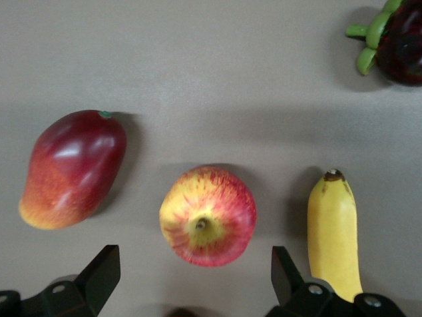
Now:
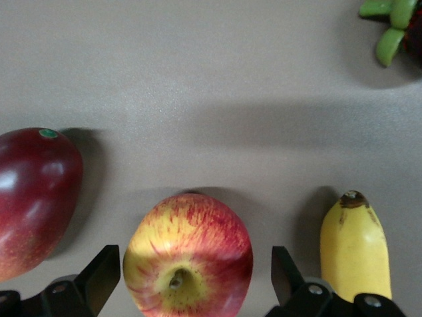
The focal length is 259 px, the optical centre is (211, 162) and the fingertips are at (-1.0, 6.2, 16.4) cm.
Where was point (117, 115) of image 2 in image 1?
[152, 103]
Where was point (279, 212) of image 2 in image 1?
[277, 184]
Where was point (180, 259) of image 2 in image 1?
[205, 208]
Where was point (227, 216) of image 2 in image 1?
[238, 181]
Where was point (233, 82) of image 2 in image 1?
[246, 81]
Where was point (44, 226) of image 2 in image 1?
[99, 185]
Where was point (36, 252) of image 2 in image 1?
[89, 205]
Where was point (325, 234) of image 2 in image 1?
[311, 201]
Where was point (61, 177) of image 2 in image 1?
[112, 149]
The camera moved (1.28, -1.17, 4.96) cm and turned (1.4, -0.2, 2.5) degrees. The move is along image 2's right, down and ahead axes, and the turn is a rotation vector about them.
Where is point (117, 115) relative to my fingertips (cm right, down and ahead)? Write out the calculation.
Same point in image 1: (152, 103)
Lens distortion: small
Without the rotation = (152, 103) rotated by (-1.4, 0.2, -2.5) degrees = (151, 112)
Parallax in x = 151 - 117 = 34 px
Pixels from centre = 151 - 211 = -60 px
Depth = (focal length * move right - pixels from centre * move ahead) / parallax = (259 * 1.28 - (-60) * 4.96) / 34 = (331.52 - (-297.6)) / 34 = 629.12 / 34 = 18.5 cm
Right of the camera = (x - centre x) * depth / focal length = (117 - 211) * 18.5 / 259 = -6.7 cm
Down from the camera = (y - centre y) * depth / focal length = (115 - 162) * 18.5 / 259 = -3.4 cm
Offset = (right, down, depth) - fingertips = (-6.7, -3.4, 18.5) - (-1.0, 6.2, 16.4) = (-5.7, -9.6, 2.1) cm
Between the fingers? no
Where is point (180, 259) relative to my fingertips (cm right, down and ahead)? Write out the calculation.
Same point in image 1: (205, 208)
Lens distortion: small
Without the rotation = (205, 208) rotated by (-1.4, 0.2, -2.5) degrees = (208, 215)
Parallax in y = 215 - 259 = -44 px
Pixels from centre = 215 - 162 = 53 px
Depth = (focal length * move down - pixels from centre * move ahead) / parallax = (259 * (-1.17) - 53 * 4.96) / (-44) = (-303.03 - 262.88) / (-44) = -565.91 / (-44) = 12.9 cm
Right of the camera = (x - centre x) * depth / focal length = (180 - 211) * 12.9 / 259 = -1.5 cm
Down from the camera = (y - centre y) * depth / focal length = (259 - 162) * 12.9 / 259 = 4.8 cm
Offset = (right, down, depth) - fingertips = (-1.5, 4.8, 12.9) - (-1.0, 6.2, 16.4) = (-0.5, -1.4, -3.5) cm
Between the fingers? maybe
